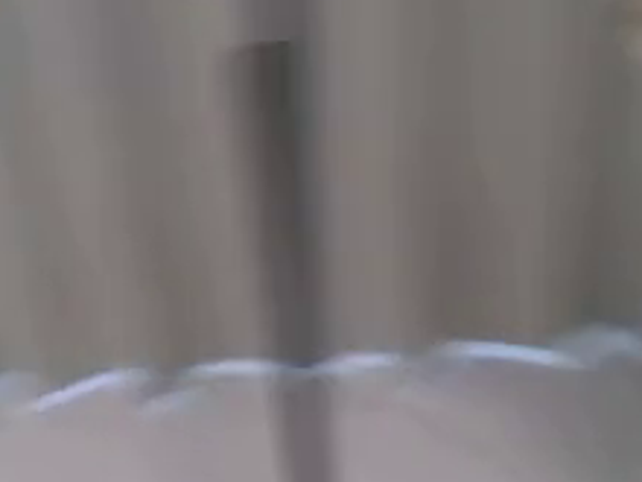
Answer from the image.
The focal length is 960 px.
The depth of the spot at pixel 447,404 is 1484 millimetres.
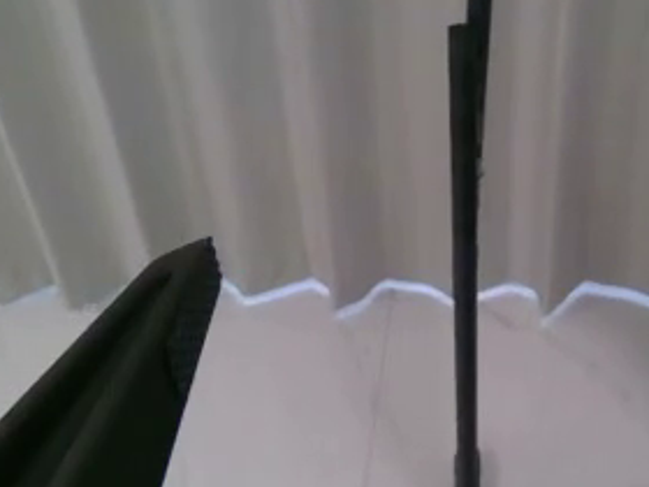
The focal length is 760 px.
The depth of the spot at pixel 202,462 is 1234 millimetres.
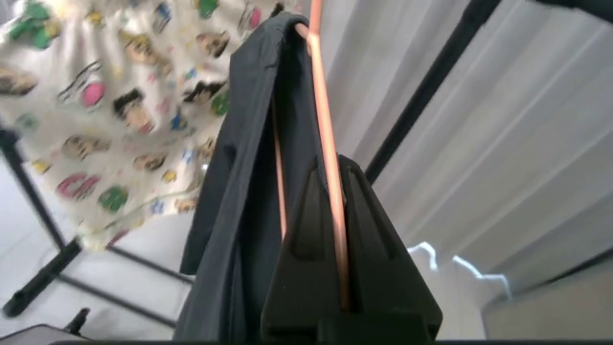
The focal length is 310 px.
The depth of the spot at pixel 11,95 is 304 millimetres.
